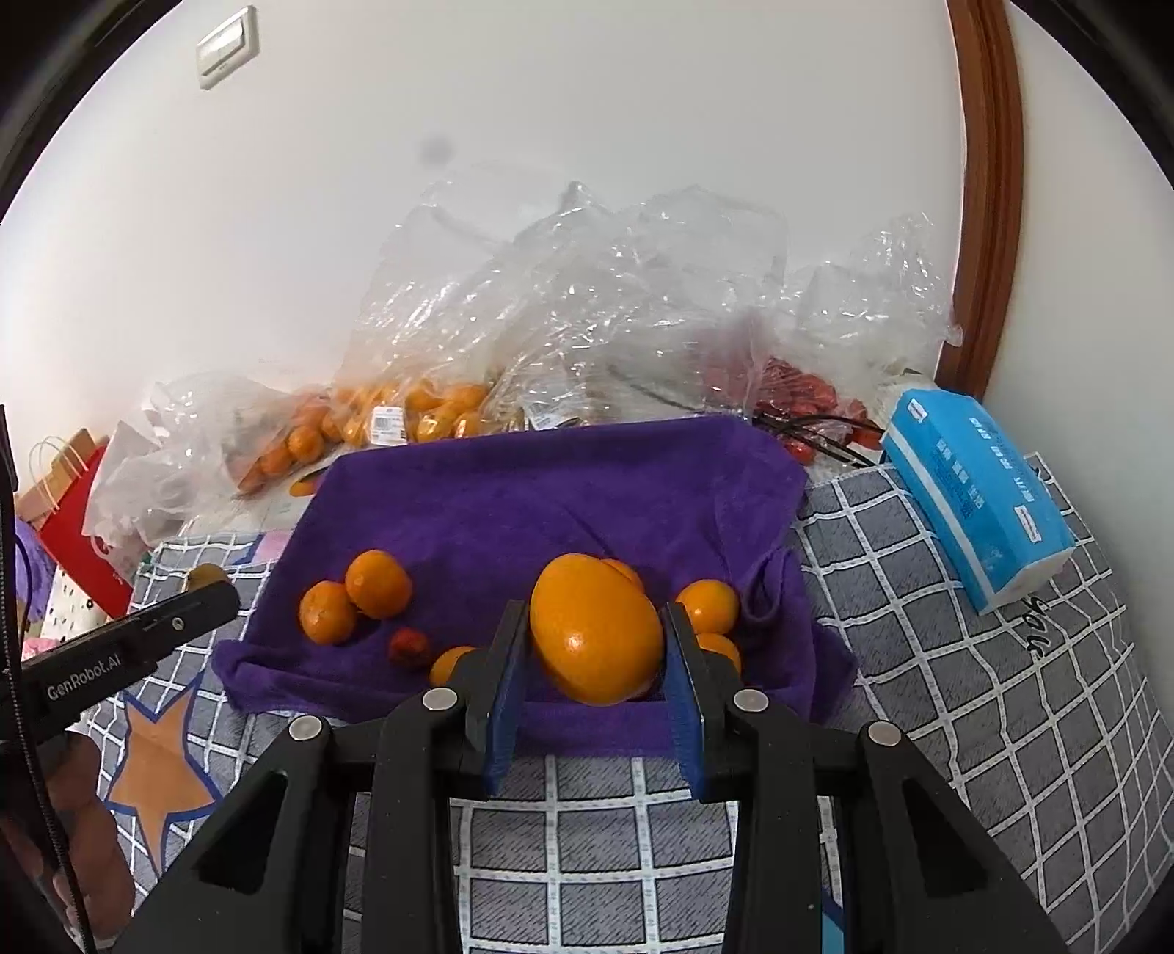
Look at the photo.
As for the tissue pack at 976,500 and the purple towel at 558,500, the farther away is the purple towel.
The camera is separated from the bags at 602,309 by thirty centimetres.
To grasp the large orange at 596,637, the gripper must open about three centimetres.
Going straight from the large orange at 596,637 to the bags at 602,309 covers twenty-six centimetres.
